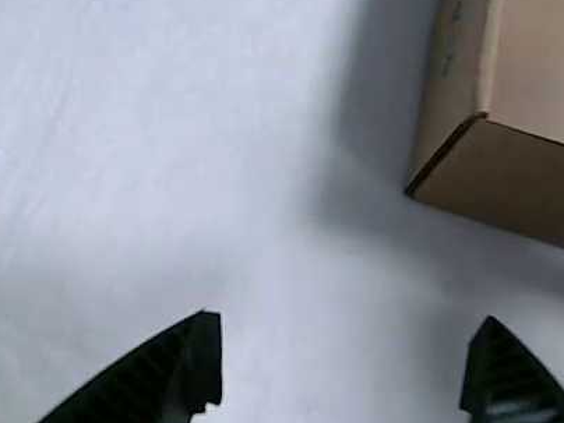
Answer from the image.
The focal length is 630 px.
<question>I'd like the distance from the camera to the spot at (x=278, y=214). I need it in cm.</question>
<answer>~21.5 centimetres.</answer>
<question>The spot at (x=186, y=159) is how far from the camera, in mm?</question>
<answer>~218 millimetres.</answer>
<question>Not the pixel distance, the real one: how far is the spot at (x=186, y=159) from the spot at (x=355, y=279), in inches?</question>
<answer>~2.8 inches.</answer>
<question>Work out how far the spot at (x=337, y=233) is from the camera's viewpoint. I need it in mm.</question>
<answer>~216 millimetres.</answer>
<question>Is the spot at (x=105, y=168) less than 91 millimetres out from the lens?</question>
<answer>No.</answer>
